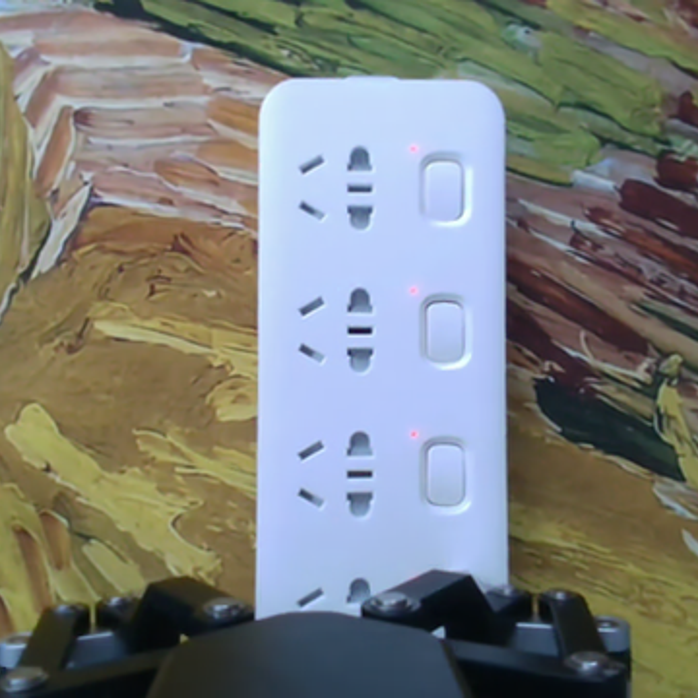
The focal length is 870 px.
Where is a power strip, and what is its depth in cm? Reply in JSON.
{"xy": [382, 146], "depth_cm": 25.8}
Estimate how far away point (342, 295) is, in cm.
25.6
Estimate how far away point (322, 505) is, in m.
0.254
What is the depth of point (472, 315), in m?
0.258
